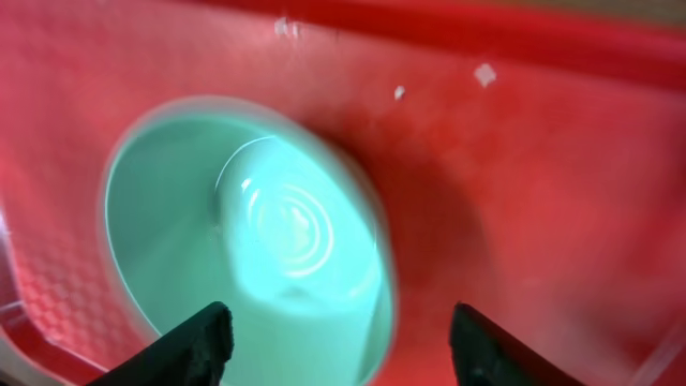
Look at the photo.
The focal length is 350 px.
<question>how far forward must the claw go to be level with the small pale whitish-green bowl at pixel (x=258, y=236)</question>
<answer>70 mm more.</answer>
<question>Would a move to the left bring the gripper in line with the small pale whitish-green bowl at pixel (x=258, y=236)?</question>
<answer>Yes</answer>
